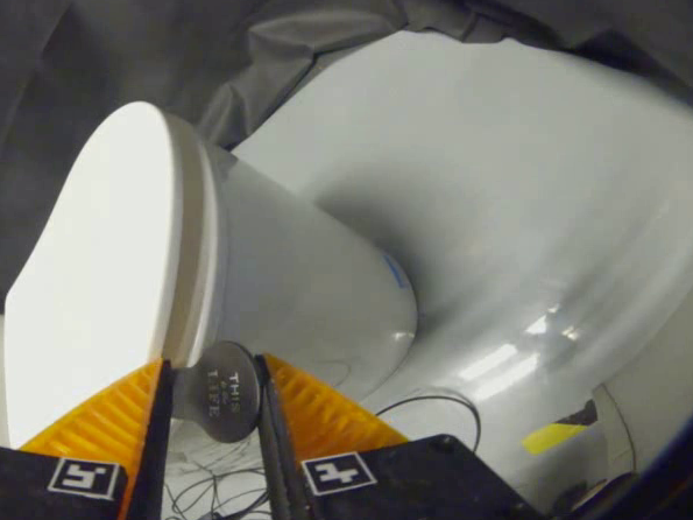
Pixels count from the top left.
<question>How far back from the lens is point (21, 168)? Report lengths in mm. No need to be exact.</question>
<answer>Maybe 635mm.</answer>
<question>So how far away from us is point (416, 141) in this picture? Report lengths in mm. No need to be exact.</question>
<answer>Estimated at 577mm.</answer>
<question>Is point (190, 78) further away from the camera than point (426, 82)? Return a boolean.</question>
<answer>True</answer>
